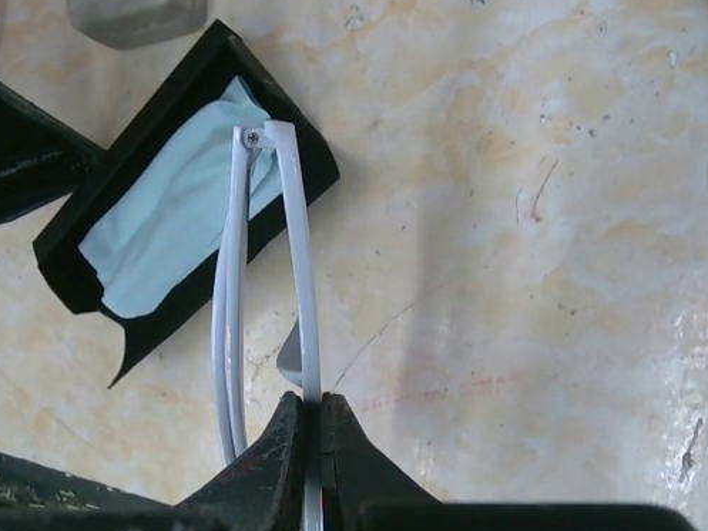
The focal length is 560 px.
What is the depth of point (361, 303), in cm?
27.3
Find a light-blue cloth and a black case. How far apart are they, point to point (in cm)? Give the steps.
Light-blue cloth: pixel (158, 232), depth ≈ 29.9 cm
Black case: pixel (218, 57), depth ≈ 26.5 cm
Gap across the image ≈ 8.7 cm
Depth gap = 29.9 - 26.5 = 3.4 cm
Total distance = √(gap across the image² + depth gap²) = √(8.7² + 3.4²) = 9.3 cm
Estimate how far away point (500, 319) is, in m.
0.250
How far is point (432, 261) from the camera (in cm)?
25.9
